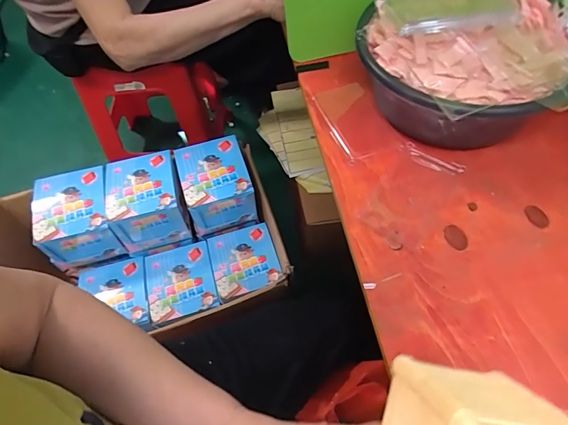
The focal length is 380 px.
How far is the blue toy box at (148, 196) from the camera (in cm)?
86.0
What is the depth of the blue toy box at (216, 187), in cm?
88.2
